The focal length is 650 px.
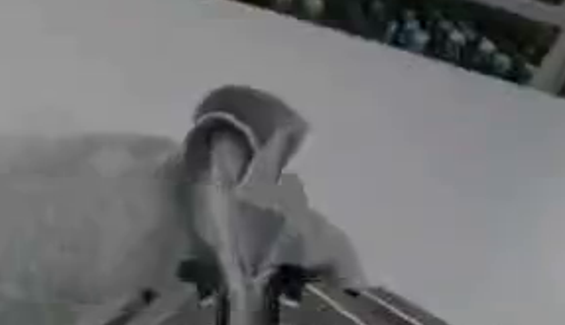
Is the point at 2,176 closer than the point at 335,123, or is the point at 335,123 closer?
the point at 2,176

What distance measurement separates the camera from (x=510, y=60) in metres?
1.57

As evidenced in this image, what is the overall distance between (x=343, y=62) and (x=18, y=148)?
1.112 ft

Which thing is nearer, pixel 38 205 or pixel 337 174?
pixel 38 205

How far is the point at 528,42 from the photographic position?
172.5cm

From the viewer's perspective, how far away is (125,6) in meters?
0.48

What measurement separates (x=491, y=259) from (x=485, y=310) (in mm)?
52

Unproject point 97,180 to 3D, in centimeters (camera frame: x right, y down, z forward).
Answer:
(-7.7, 0.7, 26.3)

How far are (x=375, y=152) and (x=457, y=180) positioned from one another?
6.1 centimetres

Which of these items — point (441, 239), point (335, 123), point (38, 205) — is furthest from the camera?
point (335, 123)

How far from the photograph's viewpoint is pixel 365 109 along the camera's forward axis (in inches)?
19.34

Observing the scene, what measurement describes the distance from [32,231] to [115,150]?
0.06 m

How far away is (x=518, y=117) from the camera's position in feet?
1.98

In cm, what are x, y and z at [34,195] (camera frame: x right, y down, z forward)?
(-9.8, 1.3, 24.9)

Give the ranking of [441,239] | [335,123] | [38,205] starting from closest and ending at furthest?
[38,205], [441,239], [335,123]

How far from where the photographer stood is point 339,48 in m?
0.58

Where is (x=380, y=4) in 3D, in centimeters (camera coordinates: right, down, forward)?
(19.2, -31.5, 130.7)

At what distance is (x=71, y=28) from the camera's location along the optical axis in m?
0.42

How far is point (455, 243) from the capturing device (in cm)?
38.8

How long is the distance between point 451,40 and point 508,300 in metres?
1.21

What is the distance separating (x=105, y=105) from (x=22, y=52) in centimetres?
6.4

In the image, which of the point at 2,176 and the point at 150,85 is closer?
the point at 2,176

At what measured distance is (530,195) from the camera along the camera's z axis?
0.48 m
